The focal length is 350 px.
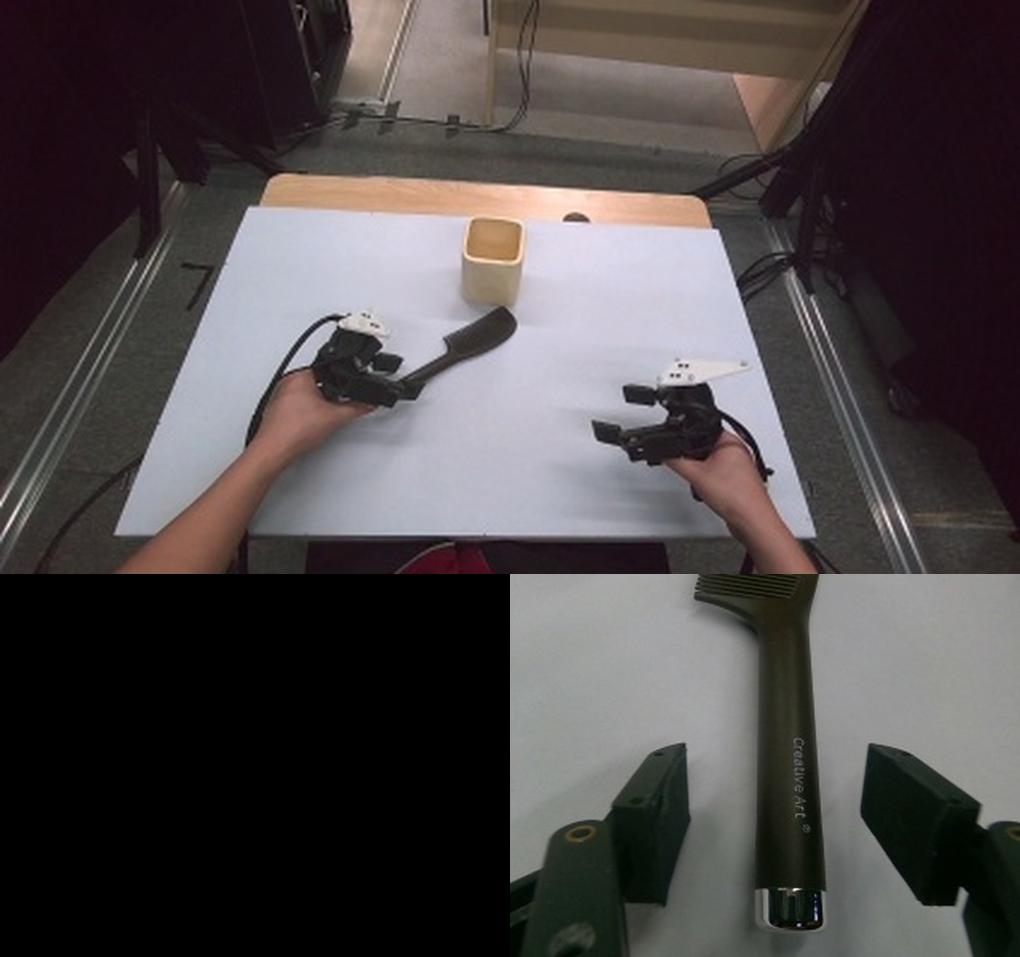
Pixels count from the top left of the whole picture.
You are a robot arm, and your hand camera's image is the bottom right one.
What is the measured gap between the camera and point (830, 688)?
0.470ft

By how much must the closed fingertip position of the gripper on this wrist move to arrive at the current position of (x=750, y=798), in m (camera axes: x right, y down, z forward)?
(-0.007, 0.009, 0.004)

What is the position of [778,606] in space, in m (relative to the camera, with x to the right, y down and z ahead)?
(0.005, -0.061, 0.134)

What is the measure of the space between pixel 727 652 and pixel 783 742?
0.051 meters

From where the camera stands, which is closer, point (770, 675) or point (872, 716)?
point (770, 675)

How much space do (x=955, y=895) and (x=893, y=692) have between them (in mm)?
98

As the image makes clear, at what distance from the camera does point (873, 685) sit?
0.150 metres

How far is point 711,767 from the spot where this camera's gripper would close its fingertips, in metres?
0.021

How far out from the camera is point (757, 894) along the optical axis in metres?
0.092

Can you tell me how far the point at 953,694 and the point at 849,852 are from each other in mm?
94

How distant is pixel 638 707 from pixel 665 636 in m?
0.032

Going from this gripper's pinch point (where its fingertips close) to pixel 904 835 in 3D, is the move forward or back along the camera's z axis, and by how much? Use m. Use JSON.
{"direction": "back", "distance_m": 0.031}

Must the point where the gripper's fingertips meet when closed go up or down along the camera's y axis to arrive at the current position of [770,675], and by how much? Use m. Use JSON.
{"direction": "up", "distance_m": 0.033}

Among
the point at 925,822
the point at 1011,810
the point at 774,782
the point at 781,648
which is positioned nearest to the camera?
the point at 925,822

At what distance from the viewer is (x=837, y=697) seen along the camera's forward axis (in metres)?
0.142

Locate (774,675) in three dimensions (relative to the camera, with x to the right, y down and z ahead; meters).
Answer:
(0.003, -0.031, 0.119)

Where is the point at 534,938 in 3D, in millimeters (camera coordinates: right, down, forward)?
(-29, 22, 41)

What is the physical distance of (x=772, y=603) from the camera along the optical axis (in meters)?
0.135

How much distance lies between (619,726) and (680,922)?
0.065 meters

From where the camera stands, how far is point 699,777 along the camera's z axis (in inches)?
4.47

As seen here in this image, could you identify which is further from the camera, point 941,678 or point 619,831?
point 941,678

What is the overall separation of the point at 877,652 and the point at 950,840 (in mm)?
110

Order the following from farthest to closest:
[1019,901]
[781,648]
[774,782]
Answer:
[781,648], [774,782], [1019,901]

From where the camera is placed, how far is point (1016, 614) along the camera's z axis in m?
0.199

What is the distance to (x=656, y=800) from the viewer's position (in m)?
0.067

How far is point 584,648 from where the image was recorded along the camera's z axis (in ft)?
0.387

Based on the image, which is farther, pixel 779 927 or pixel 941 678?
pixel 941 678
